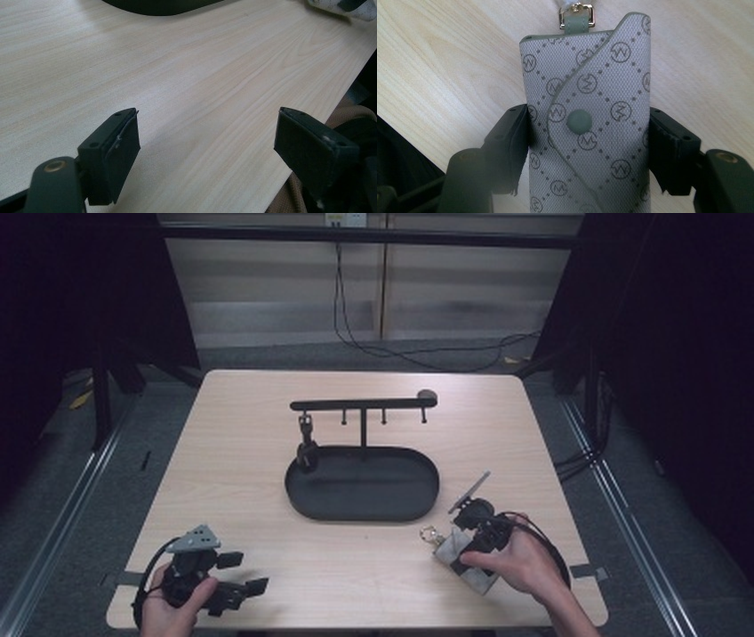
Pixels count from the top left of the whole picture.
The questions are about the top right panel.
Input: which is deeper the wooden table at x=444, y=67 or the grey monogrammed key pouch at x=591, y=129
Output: The wooden table
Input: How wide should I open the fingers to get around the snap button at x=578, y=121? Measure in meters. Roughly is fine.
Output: 0.01m
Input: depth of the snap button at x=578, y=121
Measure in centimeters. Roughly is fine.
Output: 8cm
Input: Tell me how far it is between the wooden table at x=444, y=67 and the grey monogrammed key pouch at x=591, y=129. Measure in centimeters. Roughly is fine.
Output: 11cm
